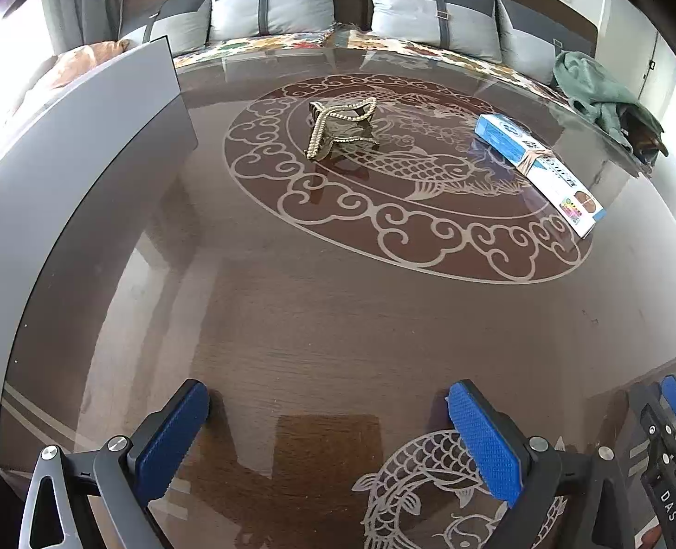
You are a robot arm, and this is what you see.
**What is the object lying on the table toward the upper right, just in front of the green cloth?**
a blue and white box

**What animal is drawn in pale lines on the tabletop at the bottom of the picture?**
The pale line drawing there shows a fish with scales.

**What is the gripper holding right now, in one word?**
Nothing

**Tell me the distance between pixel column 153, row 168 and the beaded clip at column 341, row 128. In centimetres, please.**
16.6 centimetres

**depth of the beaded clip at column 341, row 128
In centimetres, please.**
22.3 centimetres

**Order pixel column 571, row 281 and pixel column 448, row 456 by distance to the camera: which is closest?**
Pixel column 448, row 456

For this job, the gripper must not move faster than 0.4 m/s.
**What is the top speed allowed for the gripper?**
The gripper may move at up to 0.4 m/s.

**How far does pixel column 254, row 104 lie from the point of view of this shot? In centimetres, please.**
25.8 centimetres

